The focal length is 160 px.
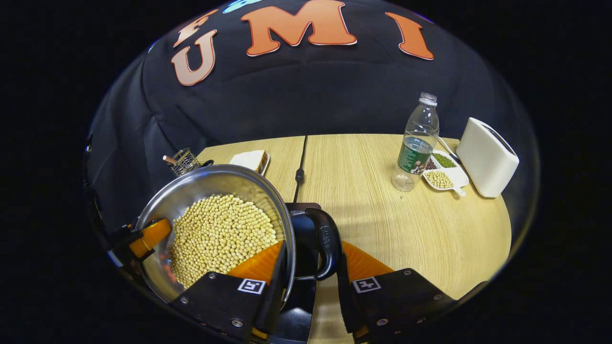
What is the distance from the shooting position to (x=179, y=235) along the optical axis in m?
0.180

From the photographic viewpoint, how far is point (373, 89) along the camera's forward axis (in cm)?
40.0

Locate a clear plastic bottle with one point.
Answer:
(417, 143)

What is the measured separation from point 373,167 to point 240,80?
1.818 ft

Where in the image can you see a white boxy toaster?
(486, 156)

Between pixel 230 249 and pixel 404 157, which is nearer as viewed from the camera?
pixel 230 249

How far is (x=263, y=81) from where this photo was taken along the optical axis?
0.417m

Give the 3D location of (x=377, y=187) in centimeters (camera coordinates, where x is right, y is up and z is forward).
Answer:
(17.7, -0.2, 35.1)

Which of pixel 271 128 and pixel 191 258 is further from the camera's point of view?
pixel 271 128

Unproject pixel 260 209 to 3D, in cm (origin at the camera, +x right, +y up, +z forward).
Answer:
(-5.9, -3.5, 20.5)

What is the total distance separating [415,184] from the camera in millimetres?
298

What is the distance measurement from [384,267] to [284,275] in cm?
6.9

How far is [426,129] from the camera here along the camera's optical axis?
0.624 ft

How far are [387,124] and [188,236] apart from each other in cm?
69.5

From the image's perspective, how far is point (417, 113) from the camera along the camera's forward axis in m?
0.191

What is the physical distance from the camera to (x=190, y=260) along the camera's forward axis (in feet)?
0.505

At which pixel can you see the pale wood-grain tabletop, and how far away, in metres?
(382, 224), 0.281 metres

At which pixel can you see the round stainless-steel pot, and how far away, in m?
(201,188), 0.218 m

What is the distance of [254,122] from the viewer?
21.68 inches

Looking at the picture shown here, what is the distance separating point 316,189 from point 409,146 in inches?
9.18

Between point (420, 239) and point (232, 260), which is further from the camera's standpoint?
point (420, 239)
